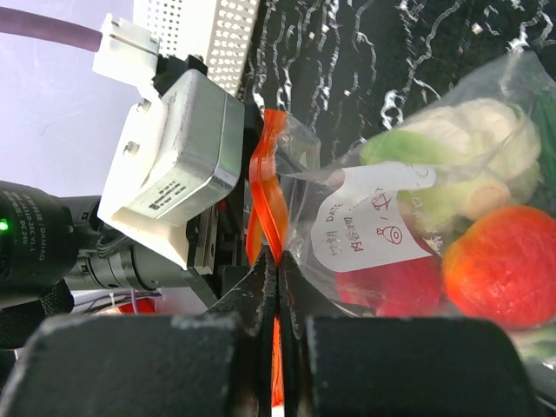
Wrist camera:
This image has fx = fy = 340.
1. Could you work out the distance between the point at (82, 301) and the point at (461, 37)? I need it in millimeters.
I get 879 mm.
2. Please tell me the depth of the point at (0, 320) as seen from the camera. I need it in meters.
I'd say 0.185 m.
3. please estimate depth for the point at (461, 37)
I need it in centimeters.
Roughly 29.0 cm from the viewpoint.
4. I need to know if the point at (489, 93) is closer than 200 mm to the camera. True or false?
false
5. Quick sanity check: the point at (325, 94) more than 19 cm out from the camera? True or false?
true
